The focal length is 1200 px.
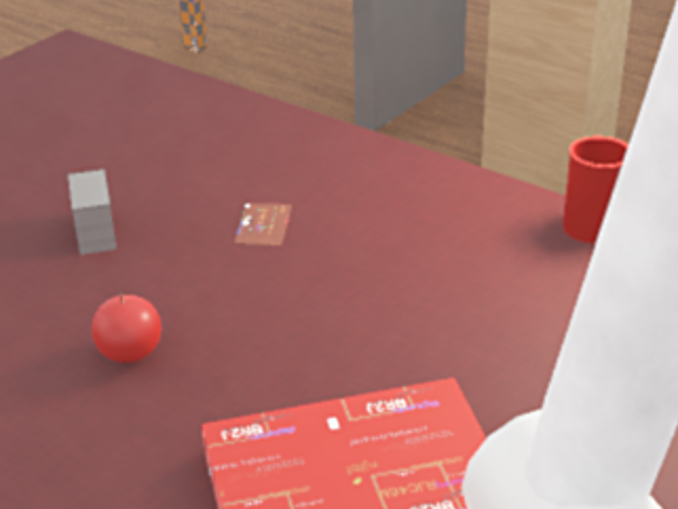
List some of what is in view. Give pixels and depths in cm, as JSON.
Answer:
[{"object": "card", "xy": [262, 224], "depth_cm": 138.3}, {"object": "block", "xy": [91, 212], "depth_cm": 131.7}, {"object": "mug", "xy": [590, 184], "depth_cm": 129.8}, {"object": "box", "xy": [345, 482], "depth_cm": 99.1}]

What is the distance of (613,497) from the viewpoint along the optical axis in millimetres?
709

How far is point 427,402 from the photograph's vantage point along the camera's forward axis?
1.073 metres

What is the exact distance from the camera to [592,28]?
8.314 feet

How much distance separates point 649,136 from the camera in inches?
24.54

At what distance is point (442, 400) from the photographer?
1.075 metres

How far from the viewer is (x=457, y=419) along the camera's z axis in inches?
41.47

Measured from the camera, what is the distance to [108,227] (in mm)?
1332
